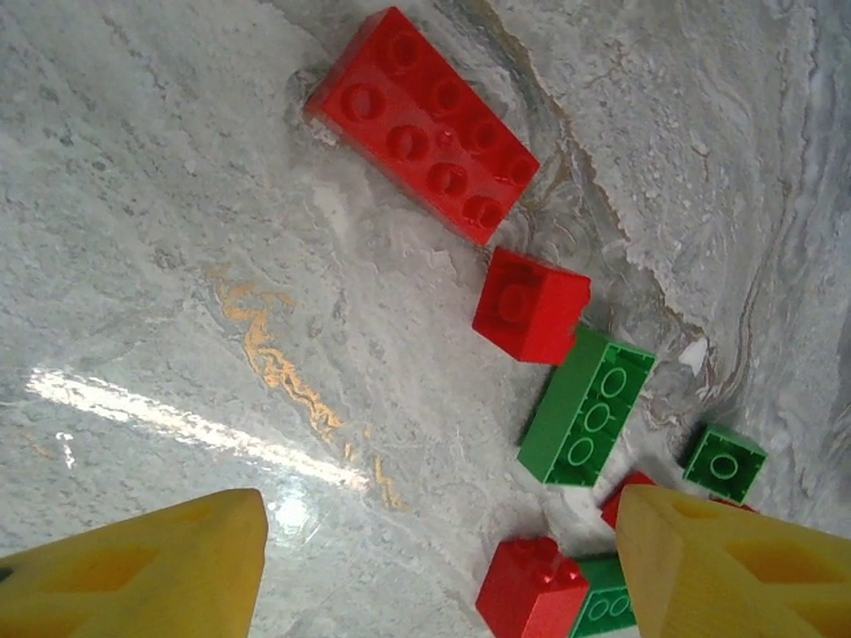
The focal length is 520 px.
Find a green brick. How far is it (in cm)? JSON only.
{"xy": [585, 406], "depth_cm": 21.1}
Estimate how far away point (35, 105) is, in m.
0.120
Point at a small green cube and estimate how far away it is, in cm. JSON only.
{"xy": [725, 463], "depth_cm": 28.2}
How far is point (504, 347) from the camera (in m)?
0.178
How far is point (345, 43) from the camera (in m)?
0.144
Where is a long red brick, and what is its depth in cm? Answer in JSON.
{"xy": [426, 126], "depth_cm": 14.2}
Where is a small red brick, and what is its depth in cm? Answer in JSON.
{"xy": [529, 306], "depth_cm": 16.9}
